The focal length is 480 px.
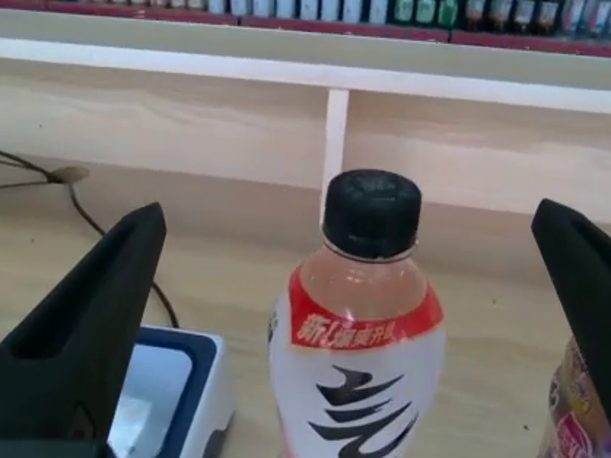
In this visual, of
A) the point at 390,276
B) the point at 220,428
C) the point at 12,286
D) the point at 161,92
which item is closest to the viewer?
the point at 390,276

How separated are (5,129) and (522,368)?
0.632 meters

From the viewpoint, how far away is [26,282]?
0.405 m

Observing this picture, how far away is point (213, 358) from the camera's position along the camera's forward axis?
10.12 inches

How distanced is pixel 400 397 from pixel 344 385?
19 millimetres

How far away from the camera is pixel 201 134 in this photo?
0.545 meters

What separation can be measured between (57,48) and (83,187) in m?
0.159

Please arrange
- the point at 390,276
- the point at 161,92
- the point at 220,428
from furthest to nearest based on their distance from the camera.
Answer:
1. the point at 161,92
2. the point at 220,428
3. the point at 390,276

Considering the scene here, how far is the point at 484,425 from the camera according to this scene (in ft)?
0.982

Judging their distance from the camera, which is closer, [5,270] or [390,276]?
[390,276]

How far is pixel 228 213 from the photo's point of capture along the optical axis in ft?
1.666

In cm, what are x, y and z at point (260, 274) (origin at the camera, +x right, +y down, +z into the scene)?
(-4.1, 4.2, 42.6)

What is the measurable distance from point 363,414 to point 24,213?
46.2cm

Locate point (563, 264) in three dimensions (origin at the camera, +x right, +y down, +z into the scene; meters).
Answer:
(0.059, 0.008, 0.107)

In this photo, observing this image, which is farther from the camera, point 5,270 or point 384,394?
point 5,270

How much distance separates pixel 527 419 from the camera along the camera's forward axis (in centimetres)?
30.4

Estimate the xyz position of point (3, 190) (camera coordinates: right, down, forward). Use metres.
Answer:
(-0.330, -0.042, 0.527)

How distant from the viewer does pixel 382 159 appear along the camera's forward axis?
49.5 cm

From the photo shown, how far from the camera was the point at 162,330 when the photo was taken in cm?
27.5

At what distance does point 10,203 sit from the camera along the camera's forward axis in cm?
50.5

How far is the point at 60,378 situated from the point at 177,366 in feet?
0.614

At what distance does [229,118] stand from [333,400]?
422mm

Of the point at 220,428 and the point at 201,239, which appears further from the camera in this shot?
the point at 201,239
